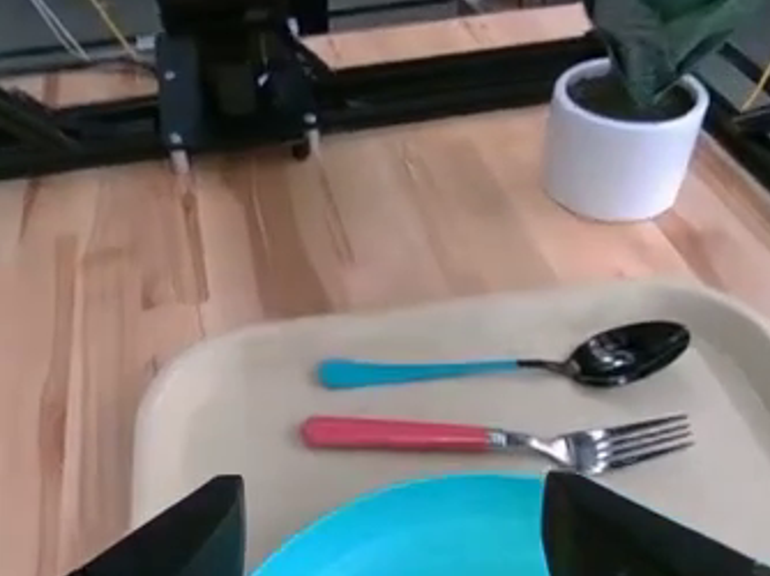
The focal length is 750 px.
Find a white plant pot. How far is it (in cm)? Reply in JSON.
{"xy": [618, 162], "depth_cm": 48.1}
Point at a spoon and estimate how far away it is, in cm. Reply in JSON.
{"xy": [623, 353], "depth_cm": 41.1}
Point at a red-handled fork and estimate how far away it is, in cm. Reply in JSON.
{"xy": [598, 450], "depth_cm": 37.9}
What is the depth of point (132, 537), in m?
0.08
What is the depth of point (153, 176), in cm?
57.5
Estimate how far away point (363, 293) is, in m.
0.47
